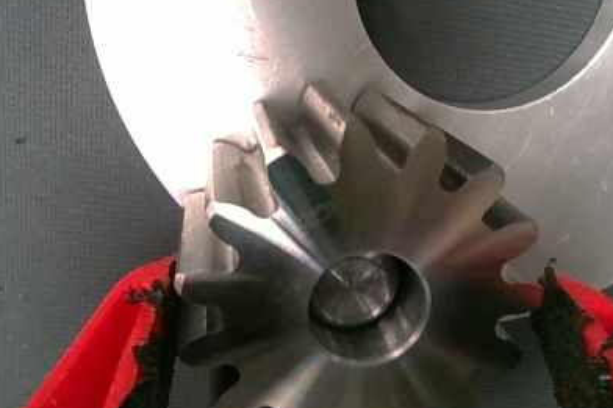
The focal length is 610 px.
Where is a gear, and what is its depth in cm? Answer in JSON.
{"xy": [347, 280], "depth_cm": 8.4}
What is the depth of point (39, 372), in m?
0.119
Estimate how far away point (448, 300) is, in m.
0.082
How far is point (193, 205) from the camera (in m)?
0.102
